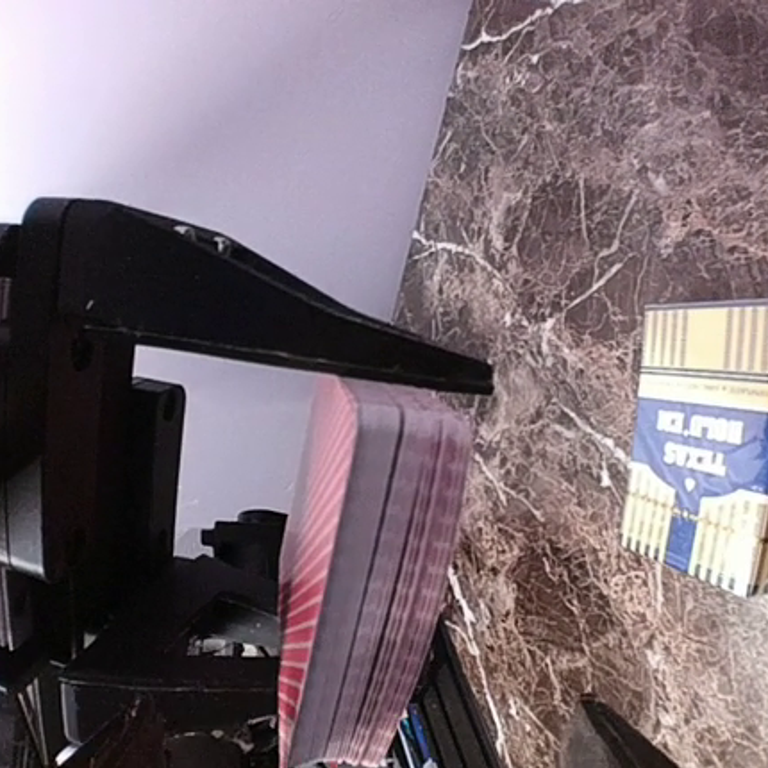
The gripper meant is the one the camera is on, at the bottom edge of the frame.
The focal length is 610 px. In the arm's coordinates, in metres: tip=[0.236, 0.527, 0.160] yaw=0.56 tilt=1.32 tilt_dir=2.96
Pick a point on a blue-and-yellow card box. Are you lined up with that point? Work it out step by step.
Blue-and-yellow card box: at (727, 379)
Going straight down, the gripper lands at: (366, 740)
Error right in the picture ≈ -0.014 m, ignoring height (the point only appears right of the landing spot because of the viewpoint)
Error up in the picture ≈ 0.085 m
Picture right, in the arm's axes = (cos(yaw), sin(yaw)) = (cos(0.56), sin(0.56)) = (0.847, 0.531)
Picture up, in the arm's axes = (-sin(yaw), cos(yaw)) = (-0.531, 0.847)
Move = error right · picture right + error up · picture up = -0.014 · (0.847, 0.531) + 0.085 · (-0.531, 0.847) = (-0.057, 0.065) m
New position = tip + move = (0.236, 0.527) + (-0.057, 0.065) = (0.179, 0.592) m
Distance to move = √((-0.057)² + 0.065²) = 0.086 m
Lined up (within 0.02 m)? 0.086 ≥ 0.02, so no
